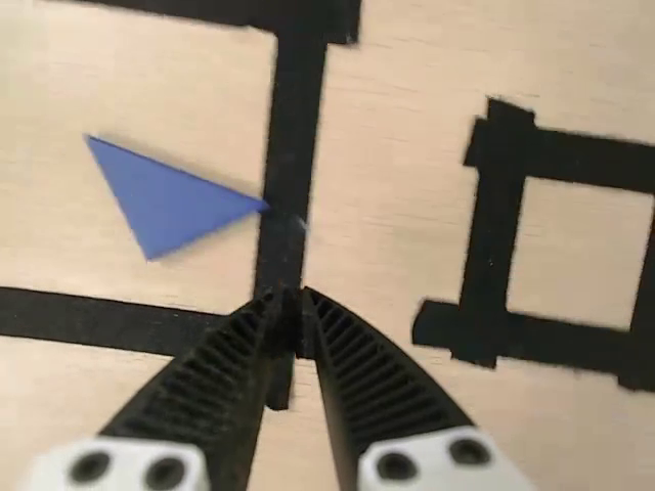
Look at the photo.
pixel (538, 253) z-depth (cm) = 17.8
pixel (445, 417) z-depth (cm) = 8.5
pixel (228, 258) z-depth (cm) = 17.3
